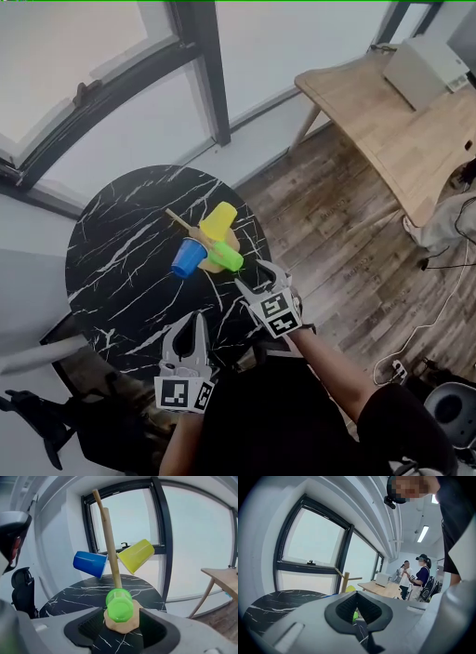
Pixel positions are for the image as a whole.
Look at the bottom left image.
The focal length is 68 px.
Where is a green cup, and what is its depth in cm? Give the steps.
Pixel: (119, 604)
Edges: (106, 606), (133, 604)
Size in the image = √((133 - 106)² + (606 - 604)²) = 27 px
Physical size ≈ 3.9 cm
Depth = focal length × physical size / size in the image = 68 × 3.9 / 27 = 9.8 cm
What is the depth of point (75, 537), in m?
0.585
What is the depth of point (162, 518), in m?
0.522
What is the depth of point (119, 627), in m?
0.194
